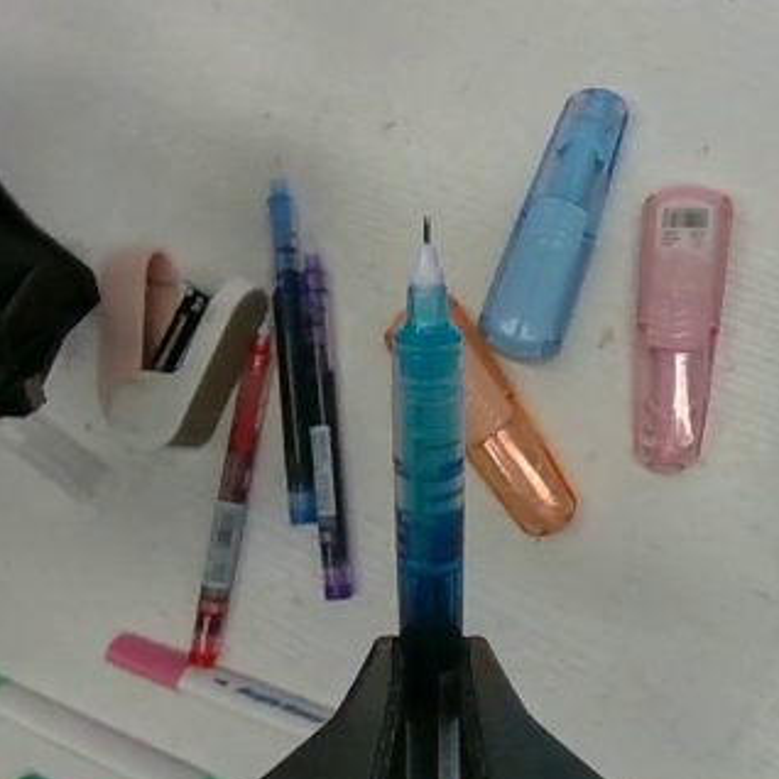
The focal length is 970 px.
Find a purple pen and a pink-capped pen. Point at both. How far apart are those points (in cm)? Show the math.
Purple pen: at (314, 275), depth ≈ 32.2 cm
Pink-capped pen: at (684, 231), depth ≈ 28.8 cm
Offset in the image plane ≈ 11.5 cm
Depth offset = 32.2 − 28.8 = 3.4 cm
Total distance = √(offset in the image plane² + depth offset²) = √(11.5² + 3.4²) = 12.0 cm
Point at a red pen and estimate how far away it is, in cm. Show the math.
Position in the image: (226, 527)
Edge pixels: (203, 664), (265, 319)
Size in pixels = √((265 − 203)² + (664 − 319)²) = 351 px
Actual size ≈ 12.0 cm
Distance from the camera = focal length × actual size ÷ size in pixels = 970 × 12.0 ÷ 351 = 33.2 cm
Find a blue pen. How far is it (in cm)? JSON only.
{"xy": [429, 344], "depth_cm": 12.0}
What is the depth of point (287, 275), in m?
0.320
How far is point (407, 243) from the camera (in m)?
0.318
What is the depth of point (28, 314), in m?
0.254
